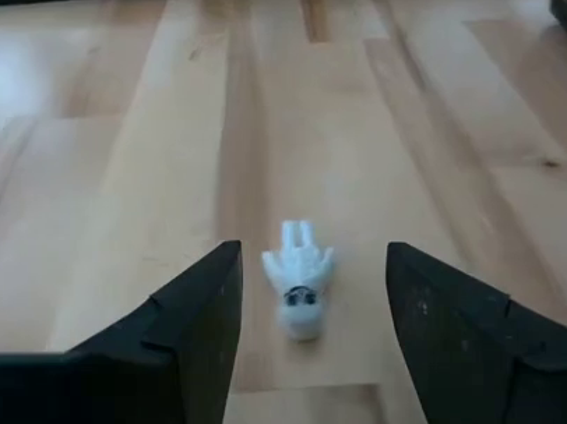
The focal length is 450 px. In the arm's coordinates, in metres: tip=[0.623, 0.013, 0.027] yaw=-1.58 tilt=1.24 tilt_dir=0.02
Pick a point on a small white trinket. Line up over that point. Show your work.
Small white trinket: pixel (299, 282)
Where the gripper would land: (317, 293)
Gap right in the image ≈ -0.005 m
Gap up in the image ≈ 0.004 m
Image right, in the arm's axes = (cos(yaw), sin(yaw)) = (cos(-1.58), sin(-1.58)) = (-0.009, -1.000)
Image up, in the arm's axes = (-sin(yaw), cos(yaw)) = (1.000, -0.009)
Move = gap right × image right + gap up × image up = -0.005 × (-0.009, -1.000) + 0.004 × (1.000, -0.009) = (0.004, 0.005) m
Target = tip + move = (0.623, 0.013) + (0.004, 0.005) = (0.627, 0.018) m
Distance to move = √(0.004² + 0.005²) = 0.006 m
Lined up already (within 0.02 m)? 0.006 < 0.02, so yes
